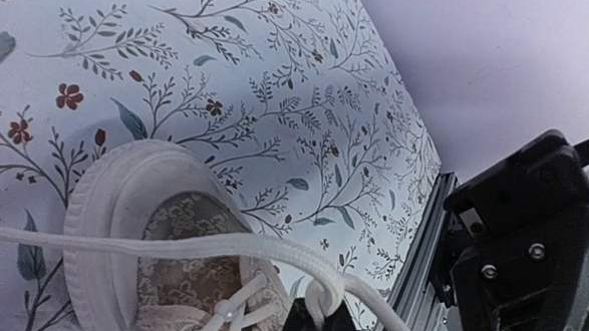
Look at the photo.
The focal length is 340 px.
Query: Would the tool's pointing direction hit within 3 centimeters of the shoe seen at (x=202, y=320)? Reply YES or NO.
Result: NO
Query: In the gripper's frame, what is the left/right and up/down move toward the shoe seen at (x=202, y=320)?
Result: Left: 4.7 centimeters; down: 3.1 centimeters
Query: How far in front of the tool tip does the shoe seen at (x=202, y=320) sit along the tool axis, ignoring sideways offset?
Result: About 1.4 centimeters
